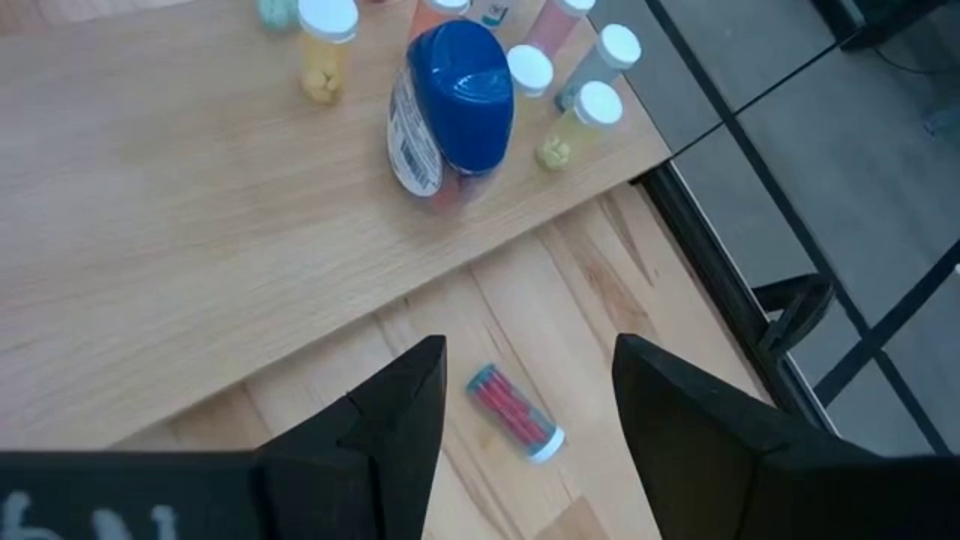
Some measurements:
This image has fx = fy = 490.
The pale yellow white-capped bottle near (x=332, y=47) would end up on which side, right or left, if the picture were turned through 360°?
left

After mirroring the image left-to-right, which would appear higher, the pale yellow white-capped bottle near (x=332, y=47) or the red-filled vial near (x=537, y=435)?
the pale yellow white-capped bottle

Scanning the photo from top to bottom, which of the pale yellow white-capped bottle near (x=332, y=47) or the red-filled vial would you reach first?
the pale yellow white-capped bottle

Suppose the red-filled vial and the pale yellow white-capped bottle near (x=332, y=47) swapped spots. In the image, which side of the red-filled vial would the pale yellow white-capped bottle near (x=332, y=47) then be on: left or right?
right

